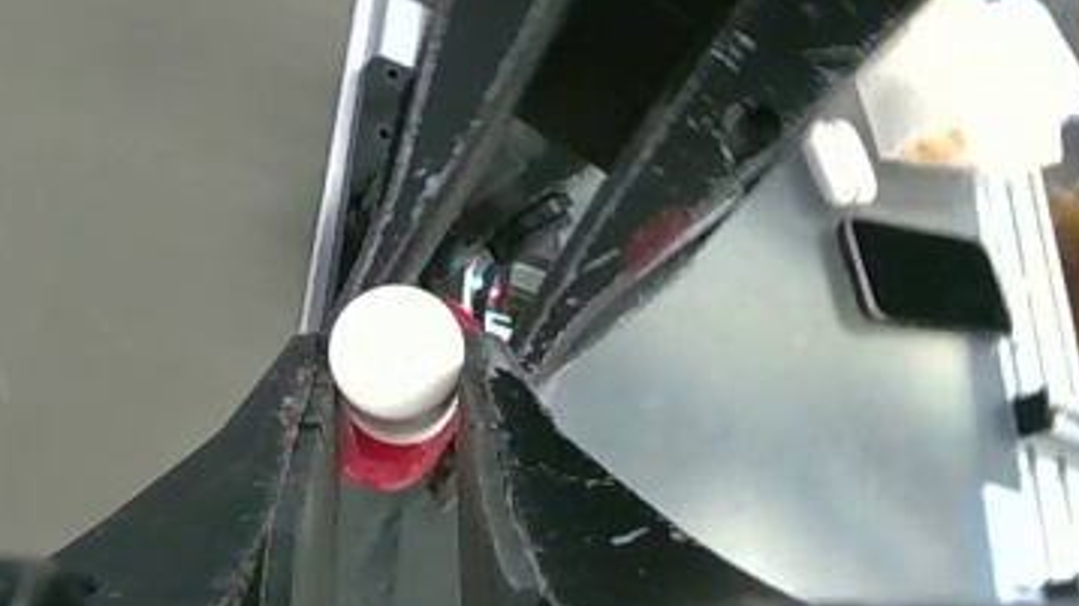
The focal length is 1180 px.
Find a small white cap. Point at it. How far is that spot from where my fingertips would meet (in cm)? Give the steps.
Where the fingertips would meet: at (396, 365), depth ≈ 14.9 cm
Small white cap: at (396, 348), depth ≈ 12.9 cm
Forward = object depth − fingertip depth = 12.9 − 14.9 = -2.0 cm
Right of the fingertips ≈ 0.0 cm
Down from the fingertips ≈ -0.4 cm
Straight-line distance = √(forward² + right² + down²) = √((-2.0)² + 0.0² + (-0.4)²) = 2.0 cm
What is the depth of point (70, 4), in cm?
57.2
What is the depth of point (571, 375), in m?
0.618
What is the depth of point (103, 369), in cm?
50.2
